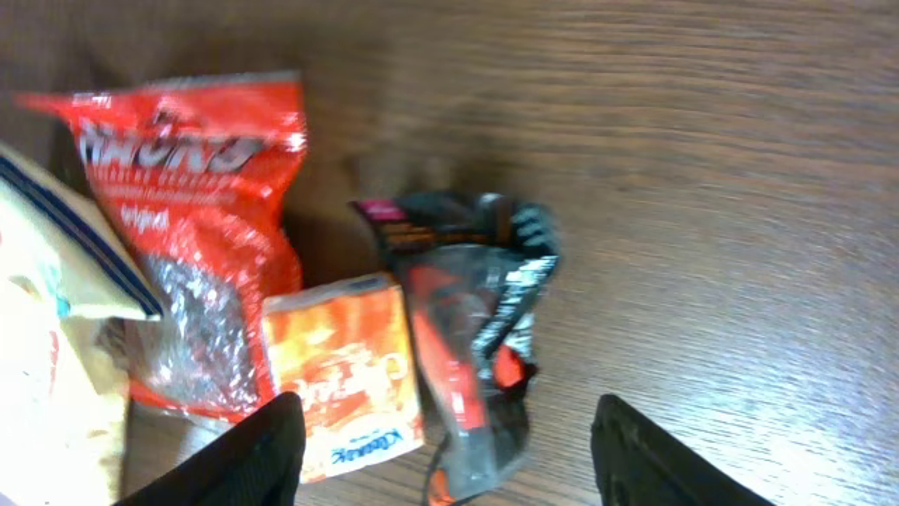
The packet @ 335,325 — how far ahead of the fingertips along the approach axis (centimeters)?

Approximately 7.0 centimetres.

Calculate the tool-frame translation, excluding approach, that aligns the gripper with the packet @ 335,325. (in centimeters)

Go 4.1 centimetres to the left and 2.4 centimetres down.

